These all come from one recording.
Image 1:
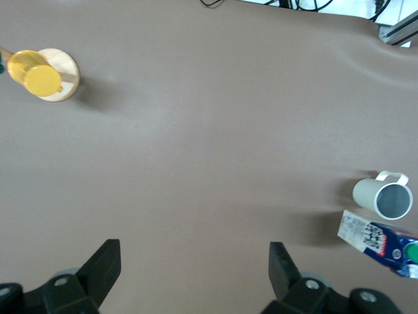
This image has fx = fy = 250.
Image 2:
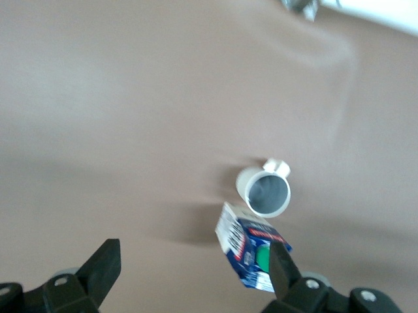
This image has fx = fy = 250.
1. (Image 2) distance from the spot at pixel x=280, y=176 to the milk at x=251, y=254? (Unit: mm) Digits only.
159
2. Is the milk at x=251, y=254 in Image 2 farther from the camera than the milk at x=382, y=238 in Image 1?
No
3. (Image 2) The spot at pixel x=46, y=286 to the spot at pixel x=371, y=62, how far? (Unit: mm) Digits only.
678
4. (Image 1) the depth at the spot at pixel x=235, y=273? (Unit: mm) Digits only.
670
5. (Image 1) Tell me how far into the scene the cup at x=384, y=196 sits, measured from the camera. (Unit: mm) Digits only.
634
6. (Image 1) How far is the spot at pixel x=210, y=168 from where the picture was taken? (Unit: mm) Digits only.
652
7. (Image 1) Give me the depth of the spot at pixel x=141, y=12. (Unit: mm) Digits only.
628
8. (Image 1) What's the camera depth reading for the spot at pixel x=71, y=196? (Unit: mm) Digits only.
661
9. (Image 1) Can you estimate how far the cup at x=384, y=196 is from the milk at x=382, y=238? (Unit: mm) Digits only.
167
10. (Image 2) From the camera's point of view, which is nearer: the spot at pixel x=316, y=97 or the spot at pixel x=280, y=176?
spot at pixel x=280, y=176
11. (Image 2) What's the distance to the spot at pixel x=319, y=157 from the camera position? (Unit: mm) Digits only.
565
